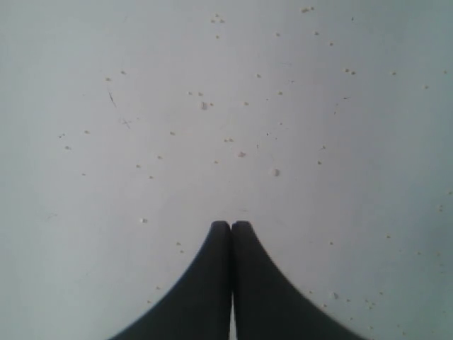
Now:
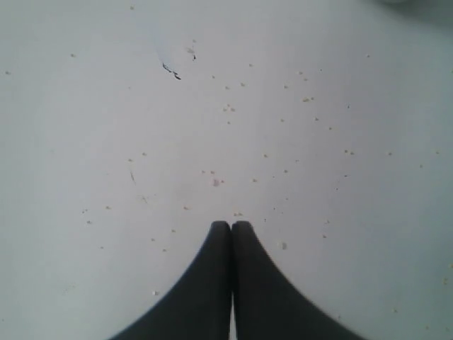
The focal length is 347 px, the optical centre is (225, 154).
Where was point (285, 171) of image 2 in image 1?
[280, 93]
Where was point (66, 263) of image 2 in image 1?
[46, 190]
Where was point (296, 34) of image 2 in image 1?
out of view
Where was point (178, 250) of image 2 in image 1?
[164, 177]
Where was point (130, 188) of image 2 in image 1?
[110, 110]
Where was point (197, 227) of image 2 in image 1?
[184, 154]
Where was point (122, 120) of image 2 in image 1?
[96, 32]
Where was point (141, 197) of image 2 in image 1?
[122, 121]
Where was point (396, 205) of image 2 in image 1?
[398, 129]
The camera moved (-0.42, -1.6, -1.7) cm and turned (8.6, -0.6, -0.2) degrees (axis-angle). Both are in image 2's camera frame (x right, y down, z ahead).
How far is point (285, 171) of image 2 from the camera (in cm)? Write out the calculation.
Match in image 1: (280, 93)
Lens distortion: small
With the camera's turn undone = (280, 93) rotated by (-8.6, 0.6, 0.2) degrees = (283, 146)
Parallax in y = 146 - 171 = -25 px
Pixels from centre = 146 - 154 = -8 px
Depth = (focal length · move down - pixels from centre · move ahead) / parallax = (347 · (-1.6) - (-8) · (-1.7)) / (-25) = (-555.2 - 13.6) / (-25) = -568.8 / (-25) = 22.8 cm
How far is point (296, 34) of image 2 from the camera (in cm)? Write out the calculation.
Match in image 1: out of view, so can't triangulate
Depth ≈ 22.2 cm
